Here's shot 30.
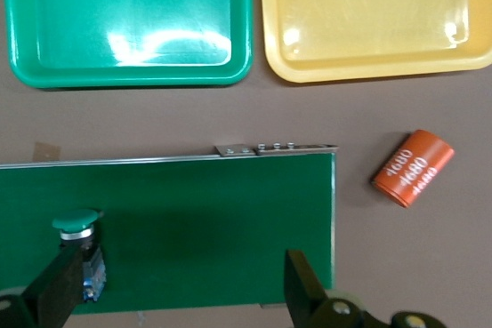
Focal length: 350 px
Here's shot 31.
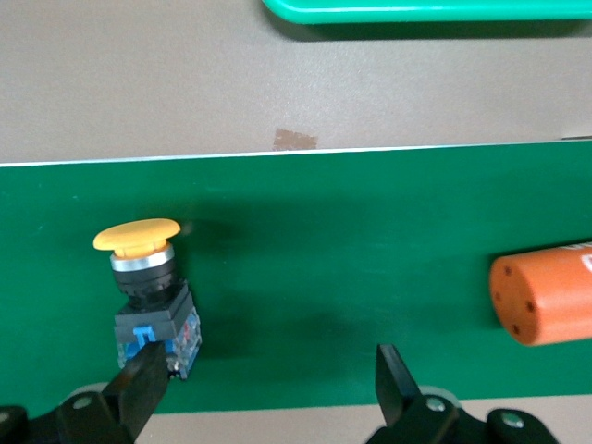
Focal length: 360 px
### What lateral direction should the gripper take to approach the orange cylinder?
right

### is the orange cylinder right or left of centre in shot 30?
right

